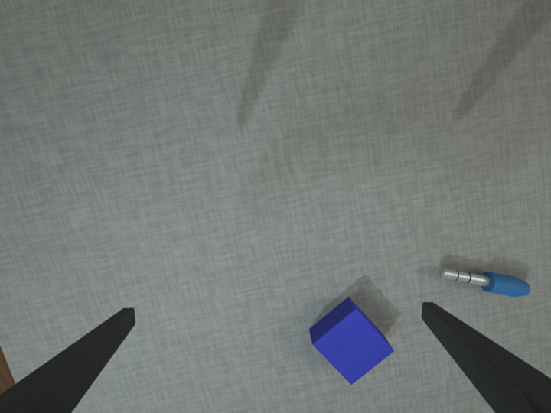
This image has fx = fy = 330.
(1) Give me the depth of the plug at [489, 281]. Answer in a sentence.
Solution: Looking through the camera, the plug at [489, 281] is about 19.6 centimetres away.
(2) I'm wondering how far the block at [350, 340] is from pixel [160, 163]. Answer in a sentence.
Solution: The distance separating pixel [160, 163] and the block at [350, 340] is roughly 15.0 centimetres.
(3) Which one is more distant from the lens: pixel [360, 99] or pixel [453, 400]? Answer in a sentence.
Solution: Of pixel [360, 99] and pixel [453, 400], the camera is farther from pixel [453, 400].
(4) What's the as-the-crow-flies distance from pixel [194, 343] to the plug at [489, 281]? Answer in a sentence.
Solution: The real-world distance between pixel [194, 343] and the plug at [489, 281] is approximately 18.3 centimetres.
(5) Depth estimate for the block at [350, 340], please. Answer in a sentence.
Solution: By my estimate, the block at [350, 340] is 19.2 centimetres from the camera.
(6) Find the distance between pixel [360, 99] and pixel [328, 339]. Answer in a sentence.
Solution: Pixel [328, 339] lies at a distance from pixel [360, 99] of about 13.8 centimetres.
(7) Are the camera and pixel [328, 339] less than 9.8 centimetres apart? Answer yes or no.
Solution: No.
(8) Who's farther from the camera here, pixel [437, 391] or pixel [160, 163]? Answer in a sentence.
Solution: Comparing pixel [160, 163] and pixel [437, 391], the more distant object is pixel [437, 391].
